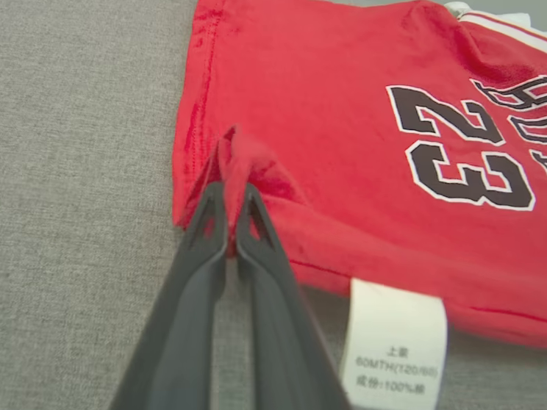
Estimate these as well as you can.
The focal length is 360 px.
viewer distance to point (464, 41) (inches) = 12.0
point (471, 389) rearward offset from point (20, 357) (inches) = 1.9
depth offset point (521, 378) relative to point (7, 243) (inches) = 1.8
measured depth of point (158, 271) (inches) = 6.3
